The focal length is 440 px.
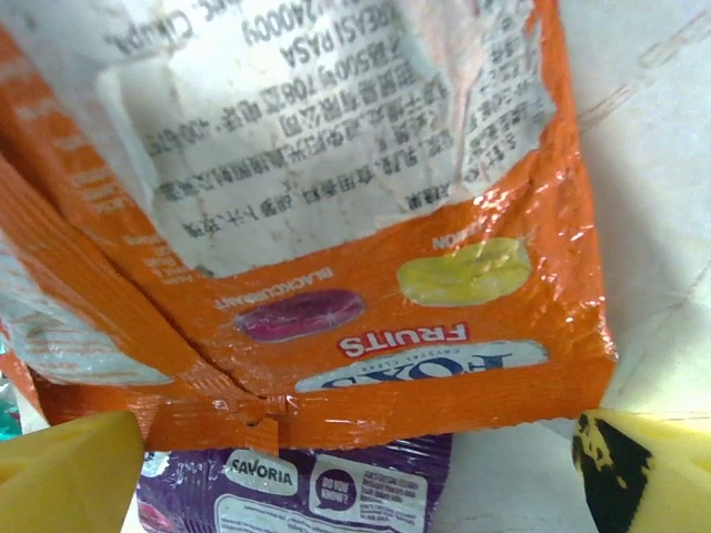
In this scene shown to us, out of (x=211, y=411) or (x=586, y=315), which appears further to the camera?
(x=211, y=411)

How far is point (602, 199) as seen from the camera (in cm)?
6.9

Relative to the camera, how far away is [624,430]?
0.254 feet

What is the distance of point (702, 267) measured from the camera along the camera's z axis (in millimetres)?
67

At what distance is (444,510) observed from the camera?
0.124 m

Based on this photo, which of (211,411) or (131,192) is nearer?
(131,192)

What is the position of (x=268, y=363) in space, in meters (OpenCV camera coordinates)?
(-0.015, 0.017, 0.079)

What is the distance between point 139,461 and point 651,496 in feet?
0.319

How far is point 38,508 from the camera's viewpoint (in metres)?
0.065

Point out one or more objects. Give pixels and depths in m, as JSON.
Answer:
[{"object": "orange packet", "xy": [444, 289], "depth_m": 0.065}]

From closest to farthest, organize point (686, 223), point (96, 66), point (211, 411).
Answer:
point (96, 66) → point (686, 223) → point (211, 411)

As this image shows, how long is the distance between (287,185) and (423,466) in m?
0.078

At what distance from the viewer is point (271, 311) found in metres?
0.068

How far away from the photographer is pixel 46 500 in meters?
0.066

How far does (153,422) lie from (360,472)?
1.94 inches

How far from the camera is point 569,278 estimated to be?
0.216 ft

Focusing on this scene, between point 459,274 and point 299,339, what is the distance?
0.028m

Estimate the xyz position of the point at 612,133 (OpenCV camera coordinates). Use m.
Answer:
(0.039, -0.020, 0.064)
